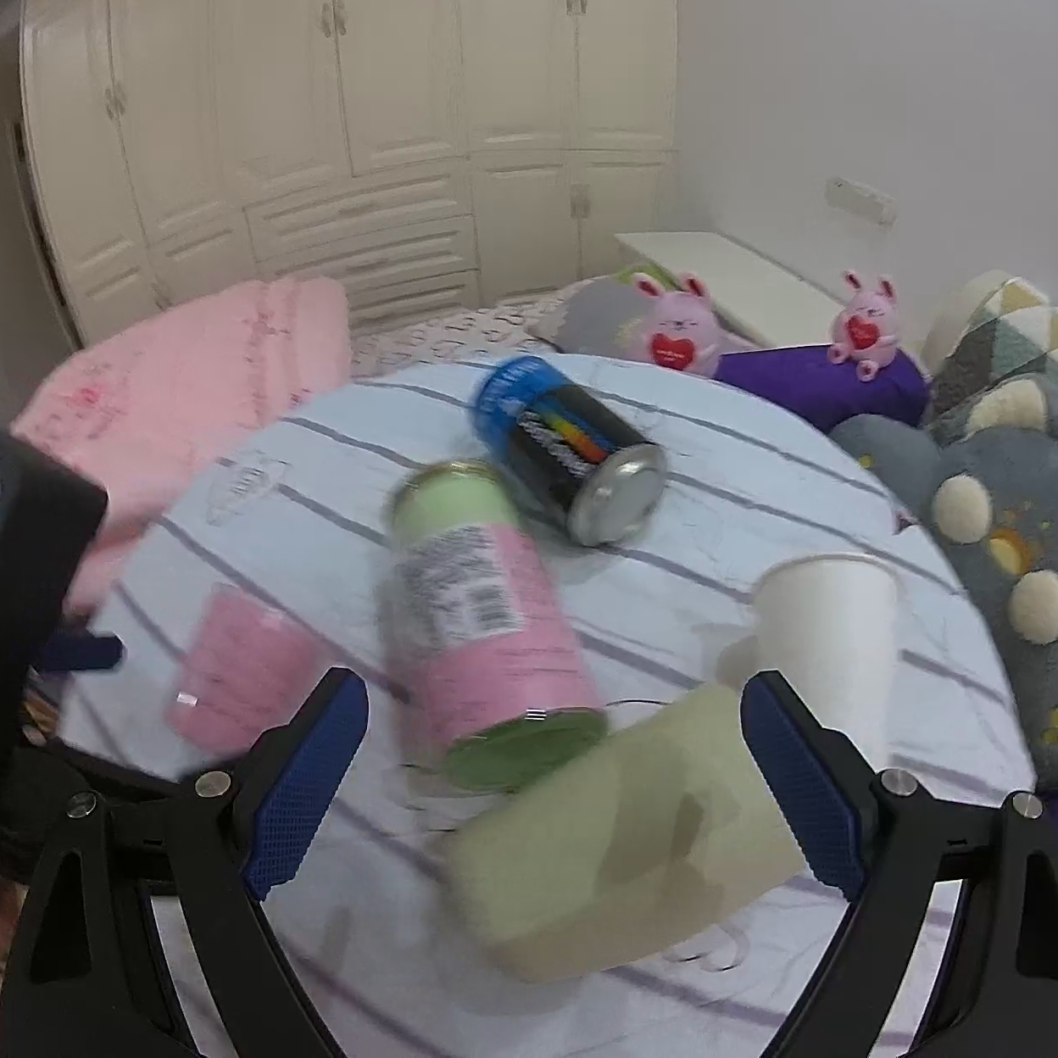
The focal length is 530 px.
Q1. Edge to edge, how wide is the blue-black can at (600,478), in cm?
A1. 5.9 cm.

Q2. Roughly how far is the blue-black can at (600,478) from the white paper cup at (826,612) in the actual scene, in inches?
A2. 4.6 in.

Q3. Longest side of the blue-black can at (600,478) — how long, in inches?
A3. 4.7 in.

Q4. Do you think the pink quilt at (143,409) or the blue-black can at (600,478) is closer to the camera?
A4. The blue-black can.

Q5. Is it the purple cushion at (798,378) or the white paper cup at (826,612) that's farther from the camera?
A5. The purple cushion.

